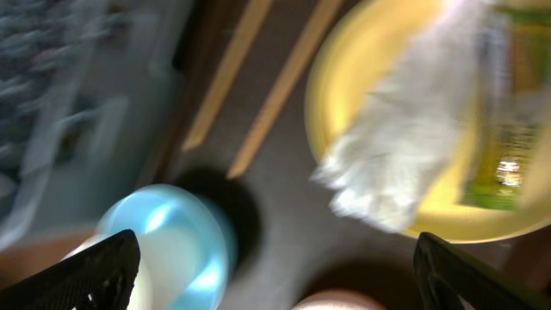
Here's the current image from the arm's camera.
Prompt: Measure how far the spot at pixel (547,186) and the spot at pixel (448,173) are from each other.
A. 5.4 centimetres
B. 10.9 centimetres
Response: A

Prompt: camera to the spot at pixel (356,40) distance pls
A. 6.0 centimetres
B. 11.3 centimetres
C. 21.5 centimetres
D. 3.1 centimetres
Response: C

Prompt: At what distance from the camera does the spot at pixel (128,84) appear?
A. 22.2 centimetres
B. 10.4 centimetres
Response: A

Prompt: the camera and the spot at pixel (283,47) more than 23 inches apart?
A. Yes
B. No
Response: B

